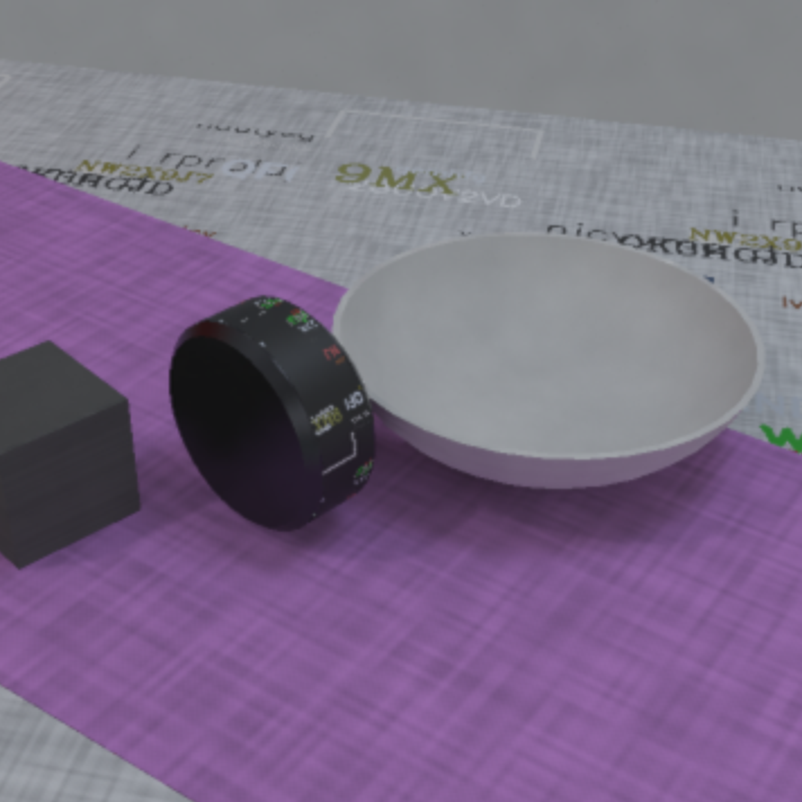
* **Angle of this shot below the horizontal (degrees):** 34°
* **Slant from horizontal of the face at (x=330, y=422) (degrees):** 65°
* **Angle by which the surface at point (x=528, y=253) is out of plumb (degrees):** 25°
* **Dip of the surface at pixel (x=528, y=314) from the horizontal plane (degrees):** 39°
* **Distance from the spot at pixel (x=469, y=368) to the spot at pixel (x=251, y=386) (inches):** 6 in
